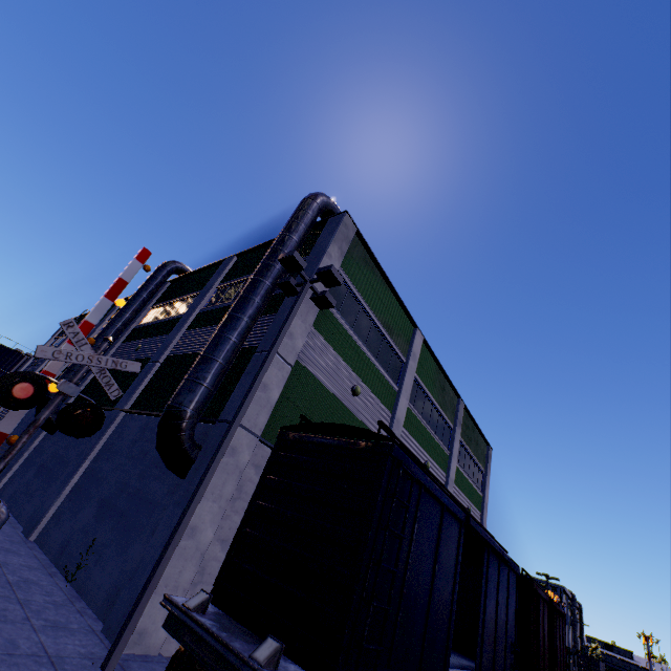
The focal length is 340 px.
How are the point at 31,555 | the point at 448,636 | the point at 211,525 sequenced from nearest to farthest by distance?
1. the point at 448,636
2. the point at 211,525
3. the point at 31,555

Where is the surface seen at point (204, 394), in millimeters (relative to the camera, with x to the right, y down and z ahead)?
(-3739, 1697, 9609)

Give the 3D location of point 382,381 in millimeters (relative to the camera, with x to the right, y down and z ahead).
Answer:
(2234, 2183, 16062)

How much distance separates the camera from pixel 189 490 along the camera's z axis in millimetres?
8602

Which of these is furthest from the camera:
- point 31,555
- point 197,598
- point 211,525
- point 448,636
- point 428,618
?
point 31,555

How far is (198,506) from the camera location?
27.0 feet

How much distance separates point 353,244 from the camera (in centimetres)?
1519

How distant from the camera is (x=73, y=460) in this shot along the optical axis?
1409cm

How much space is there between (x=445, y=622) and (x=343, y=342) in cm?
912

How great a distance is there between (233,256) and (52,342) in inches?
1244

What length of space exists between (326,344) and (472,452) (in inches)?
734

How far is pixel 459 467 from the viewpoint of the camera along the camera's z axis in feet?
76.1

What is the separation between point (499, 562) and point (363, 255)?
12742mm

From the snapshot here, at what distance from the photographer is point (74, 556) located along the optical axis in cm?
983

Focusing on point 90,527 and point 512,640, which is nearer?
point 90,527

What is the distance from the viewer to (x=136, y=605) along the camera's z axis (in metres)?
6.37

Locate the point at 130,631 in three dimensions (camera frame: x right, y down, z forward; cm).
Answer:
(-379, 548, 620)

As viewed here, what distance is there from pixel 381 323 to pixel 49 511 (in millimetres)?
14975

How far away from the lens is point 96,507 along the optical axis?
35.5 feet

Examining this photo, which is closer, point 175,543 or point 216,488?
point 175,543

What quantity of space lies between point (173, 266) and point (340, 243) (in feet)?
48.2

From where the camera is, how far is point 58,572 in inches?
379

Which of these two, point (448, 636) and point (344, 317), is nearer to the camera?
point (448, 636)
